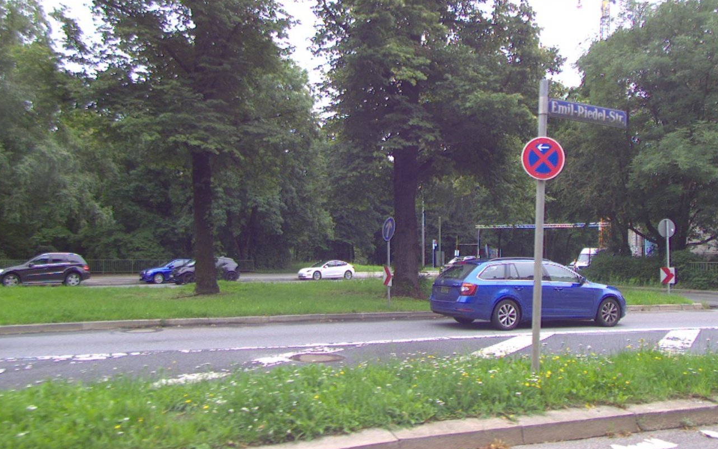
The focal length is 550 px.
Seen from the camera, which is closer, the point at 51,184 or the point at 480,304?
the point at 480,304

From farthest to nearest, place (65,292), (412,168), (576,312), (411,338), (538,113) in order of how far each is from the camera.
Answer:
(412,168)
(65,292)
(576,312)
(411,338)
(538,113)

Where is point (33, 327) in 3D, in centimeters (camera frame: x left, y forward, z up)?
(639, 1069, -195)

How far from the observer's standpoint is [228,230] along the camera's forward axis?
46.3 metres

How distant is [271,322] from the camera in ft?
38.3

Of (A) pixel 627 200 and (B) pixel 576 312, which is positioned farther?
(A) pixel 627 200

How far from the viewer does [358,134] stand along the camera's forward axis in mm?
19868

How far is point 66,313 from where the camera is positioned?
11.5 meters

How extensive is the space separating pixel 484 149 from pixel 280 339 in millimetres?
14201

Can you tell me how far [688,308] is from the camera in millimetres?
15900

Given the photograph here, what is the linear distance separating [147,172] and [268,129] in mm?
29030

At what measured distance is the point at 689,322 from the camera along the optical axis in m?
12.3

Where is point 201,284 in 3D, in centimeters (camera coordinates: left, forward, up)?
(516, 1794, -189)

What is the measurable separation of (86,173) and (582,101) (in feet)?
130

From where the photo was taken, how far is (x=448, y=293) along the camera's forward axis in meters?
10.9

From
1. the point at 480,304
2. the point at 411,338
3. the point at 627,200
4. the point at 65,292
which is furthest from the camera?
the point at 627,200

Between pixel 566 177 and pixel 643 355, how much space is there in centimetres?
2755

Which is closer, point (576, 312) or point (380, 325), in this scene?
point (380, 325)

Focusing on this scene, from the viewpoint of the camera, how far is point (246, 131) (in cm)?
1764

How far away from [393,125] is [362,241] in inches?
2531

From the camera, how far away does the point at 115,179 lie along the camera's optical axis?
141ft

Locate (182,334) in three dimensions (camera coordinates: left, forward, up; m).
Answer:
(3.12, 9.63, -1.87)

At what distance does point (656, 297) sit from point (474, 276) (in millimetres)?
9533
